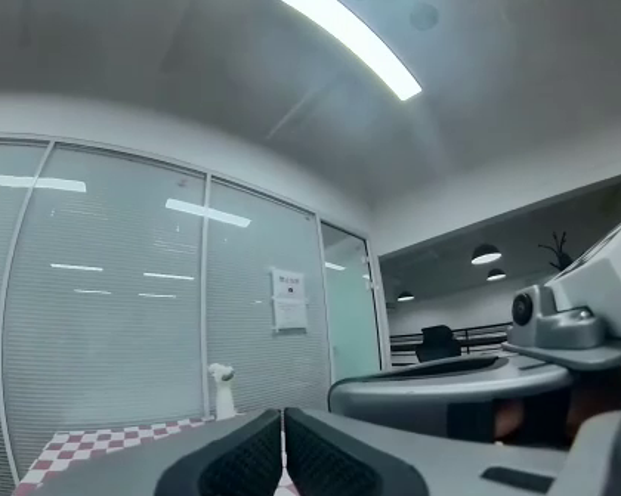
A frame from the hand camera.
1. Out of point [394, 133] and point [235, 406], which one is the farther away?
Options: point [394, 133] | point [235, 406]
point [394, 133]
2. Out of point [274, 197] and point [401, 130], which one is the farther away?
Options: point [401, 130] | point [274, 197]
point [401, 130]
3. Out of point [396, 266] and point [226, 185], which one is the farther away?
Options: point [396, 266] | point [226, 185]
point [396, 266]
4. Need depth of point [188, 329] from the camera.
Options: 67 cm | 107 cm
107 cm
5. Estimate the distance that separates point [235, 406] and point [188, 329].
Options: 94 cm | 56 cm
56 cm
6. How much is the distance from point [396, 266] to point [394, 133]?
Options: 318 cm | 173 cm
318 cm
